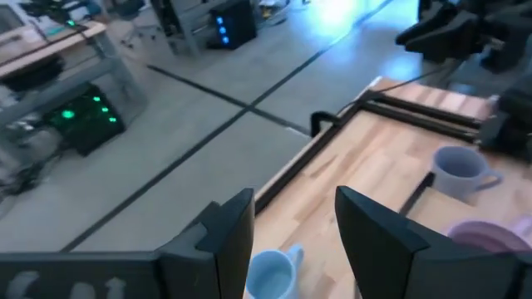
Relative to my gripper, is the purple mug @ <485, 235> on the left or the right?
Right.
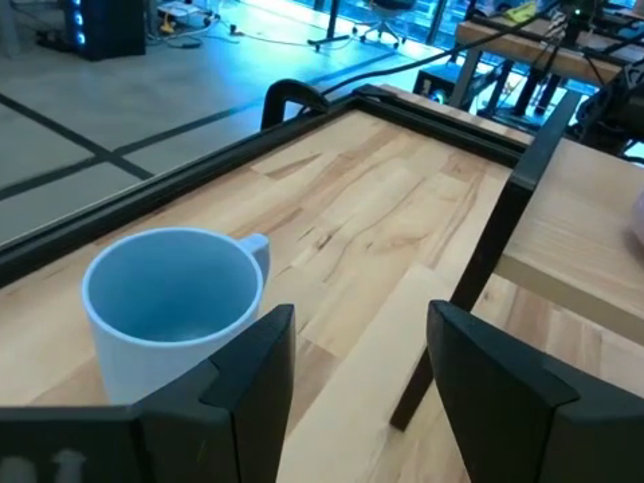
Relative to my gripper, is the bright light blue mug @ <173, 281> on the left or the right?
Left.
